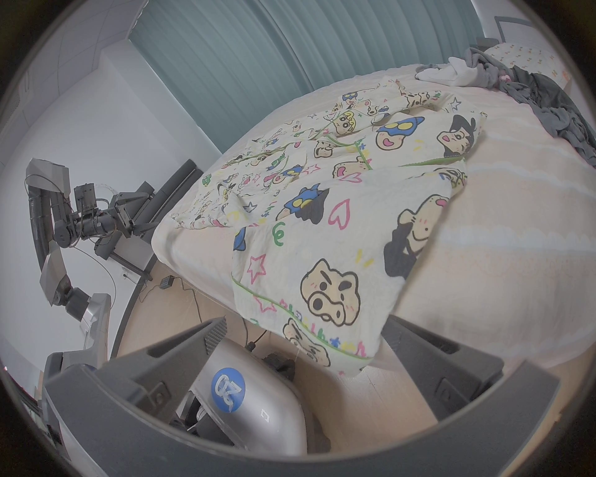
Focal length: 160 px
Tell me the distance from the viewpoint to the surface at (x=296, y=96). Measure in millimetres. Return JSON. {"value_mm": 1248}
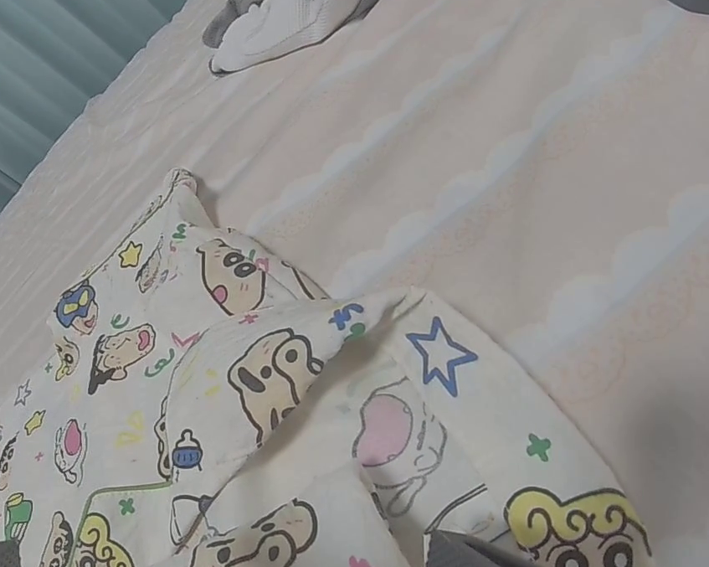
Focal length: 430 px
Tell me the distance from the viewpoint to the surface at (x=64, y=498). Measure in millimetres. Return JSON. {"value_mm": 199}
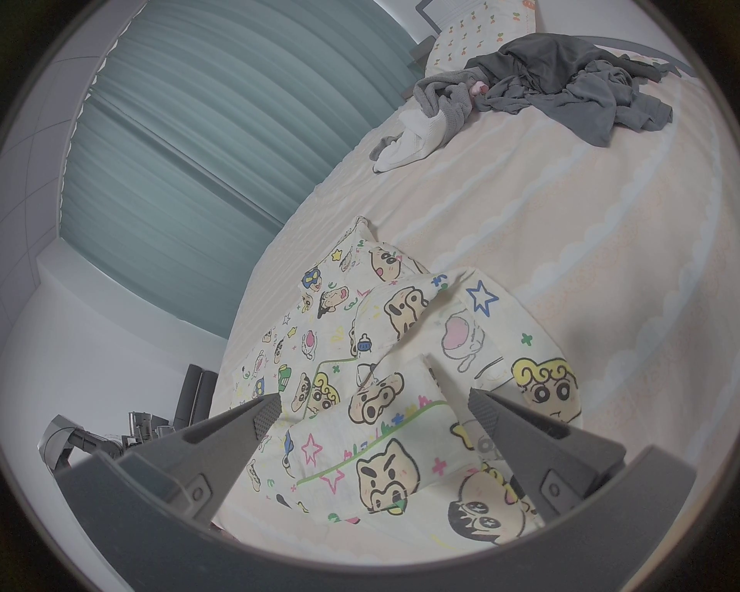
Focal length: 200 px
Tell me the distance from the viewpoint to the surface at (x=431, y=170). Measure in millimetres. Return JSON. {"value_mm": 270}
